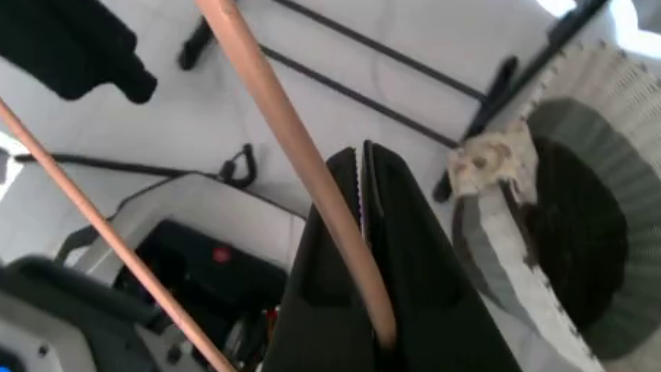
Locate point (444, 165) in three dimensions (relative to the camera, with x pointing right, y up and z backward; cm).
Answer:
(27.8, 5.1, -116.5)

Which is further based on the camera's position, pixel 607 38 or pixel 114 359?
pixel 607 38

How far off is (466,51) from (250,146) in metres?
0.601

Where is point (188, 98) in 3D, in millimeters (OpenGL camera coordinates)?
(-363, 224, -1187)

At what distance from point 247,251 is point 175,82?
1.782 ft

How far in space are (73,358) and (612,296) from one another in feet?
3.156

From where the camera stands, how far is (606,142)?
0.913 meters

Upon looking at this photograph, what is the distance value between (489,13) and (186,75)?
2.609 ft

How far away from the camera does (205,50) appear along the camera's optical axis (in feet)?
3.963

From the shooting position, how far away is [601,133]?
0.908 metres

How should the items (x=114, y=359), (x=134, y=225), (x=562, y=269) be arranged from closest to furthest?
(x=114, y=359) → (x=134, y=225) → (x=562, y=269)

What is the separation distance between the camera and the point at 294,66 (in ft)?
3.977

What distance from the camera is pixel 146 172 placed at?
3.699ft

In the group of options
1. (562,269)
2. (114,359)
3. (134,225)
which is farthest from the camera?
(562,269)

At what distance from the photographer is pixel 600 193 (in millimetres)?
1037

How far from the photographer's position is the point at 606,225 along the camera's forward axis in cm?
104.0

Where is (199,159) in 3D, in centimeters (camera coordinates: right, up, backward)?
(-32.8, 6.6, -116.4)

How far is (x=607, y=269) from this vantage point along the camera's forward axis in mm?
1005

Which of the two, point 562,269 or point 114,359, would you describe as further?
point 562,269

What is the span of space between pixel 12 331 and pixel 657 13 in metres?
1.333

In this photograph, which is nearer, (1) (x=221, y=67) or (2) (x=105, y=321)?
(2) (x=105, y=321)

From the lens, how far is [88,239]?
87.3cm

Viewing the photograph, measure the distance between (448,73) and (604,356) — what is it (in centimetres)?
71.4
